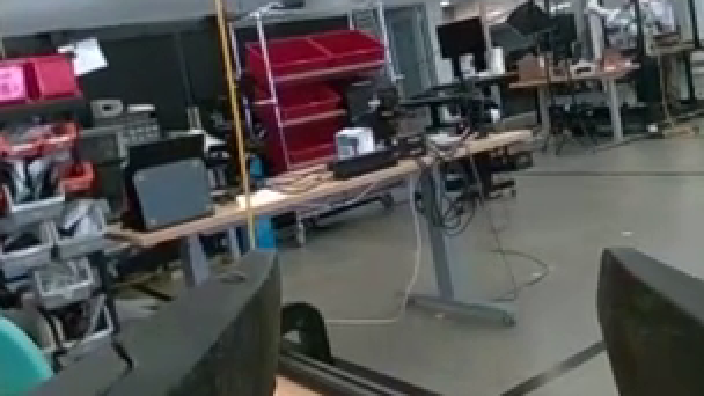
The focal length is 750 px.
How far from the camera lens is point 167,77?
498.6 centimetres

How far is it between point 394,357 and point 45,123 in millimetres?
1562

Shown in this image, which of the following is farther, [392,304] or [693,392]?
[392,304]

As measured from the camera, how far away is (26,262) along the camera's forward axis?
2.135 metres

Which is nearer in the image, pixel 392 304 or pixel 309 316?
pixel 309 316

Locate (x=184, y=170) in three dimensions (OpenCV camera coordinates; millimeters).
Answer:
(-522, -90, 2348)

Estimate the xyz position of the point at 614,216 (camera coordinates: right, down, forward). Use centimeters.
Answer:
(154.5, 10.4, 437.7)

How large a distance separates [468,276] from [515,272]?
0.233 m

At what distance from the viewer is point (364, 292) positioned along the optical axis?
3907 mm

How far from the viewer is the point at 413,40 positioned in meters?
5.532

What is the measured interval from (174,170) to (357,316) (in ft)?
4.917

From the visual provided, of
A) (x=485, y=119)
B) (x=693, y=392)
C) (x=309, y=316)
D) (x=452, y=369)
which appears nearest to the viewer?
(x=693, y=392)

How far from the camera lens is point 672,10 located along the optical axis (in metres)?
5.593

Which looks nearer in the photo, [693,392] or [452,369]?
[693,392]

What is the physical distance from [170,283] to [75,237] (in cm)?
200.7

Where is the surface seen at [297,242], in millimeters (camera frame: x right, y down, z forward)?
(-375, 298, 5274)

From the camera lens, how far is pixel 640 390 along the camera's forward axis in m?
0.094

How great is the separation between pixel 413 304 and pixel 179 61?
251.3 cm

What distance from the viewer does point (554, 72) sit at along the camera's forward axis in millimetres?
5833

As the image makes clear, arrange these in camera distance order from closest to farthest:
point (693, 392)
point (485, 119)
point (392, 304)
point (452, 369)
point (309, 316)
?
1. point (693, 392)
2. point (309, 316)
3. point (452, 369)
4. point (485, 119)
5. point (392, 304)

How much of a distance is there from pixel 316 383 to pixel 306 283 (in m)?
3.565

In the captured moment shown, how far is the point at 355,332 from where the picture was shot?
3.354 metres

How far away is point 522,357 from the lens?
2749 mm
